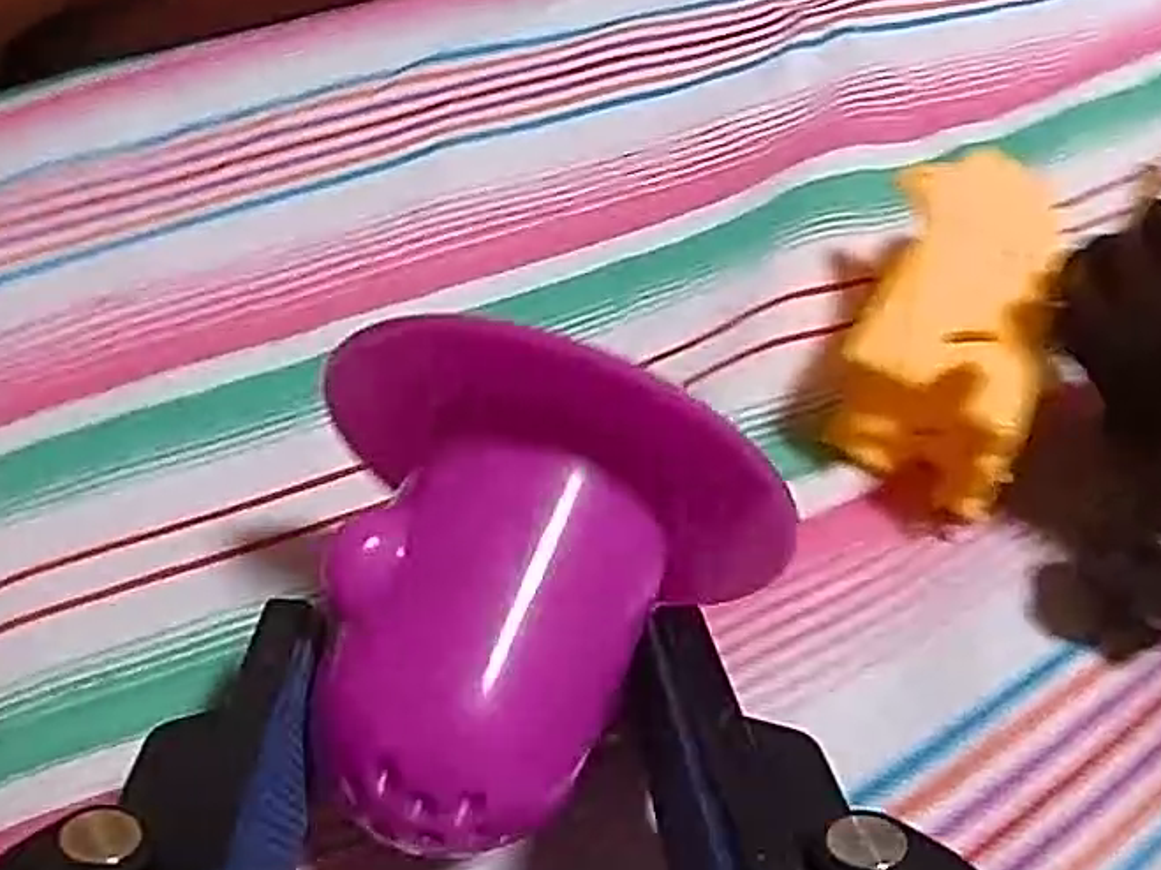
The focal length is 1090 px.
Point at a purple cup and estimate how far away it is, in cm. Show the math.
Position in the image: (559, 493)
Opposite edges: (546, 819), (564, 339)
Span in pixels = √((564 - 546)² + (819 - 339)²) = 480 px
Actual span ≈ 4.6 cm
Depth = focal length × actual span / span in pixels = 1090 × 4.6 / 480 = 10.4 cm
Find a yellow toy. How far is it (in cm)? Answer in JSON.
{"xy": [941, 358], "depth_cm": 14.6}
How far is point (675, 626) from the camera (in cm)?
11.1
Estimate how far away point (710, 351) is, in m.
0.18
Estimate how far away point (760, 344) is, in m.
0.18
